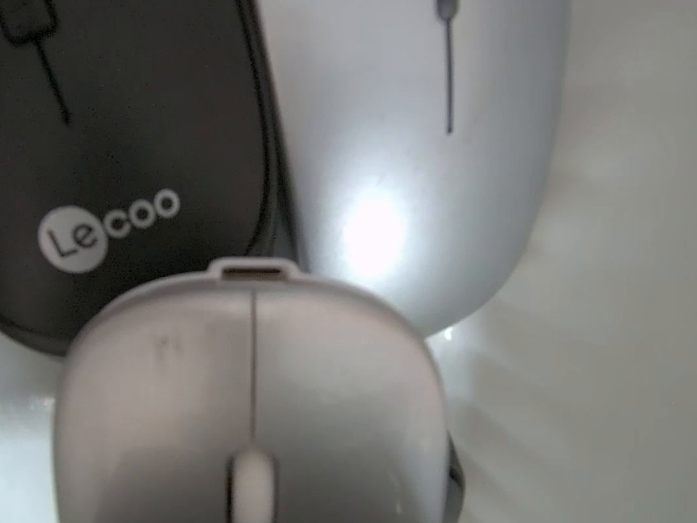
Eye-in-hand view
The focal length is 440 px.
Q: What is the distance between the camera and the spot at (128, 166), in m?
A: Roughly 0.059 m.
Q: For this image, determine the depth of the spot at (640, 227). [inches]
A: Roughly 3.5 in.
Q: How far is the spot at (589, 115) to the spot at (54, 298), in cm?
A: Roughly 9.7 cm.
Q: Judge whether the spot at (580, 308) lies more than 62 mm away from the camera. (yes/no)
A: Yes.
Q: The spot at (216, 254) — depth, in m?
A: Roughly 0.068 m.
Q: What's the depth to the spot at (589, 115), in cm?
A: Roughly 9.5 cm.
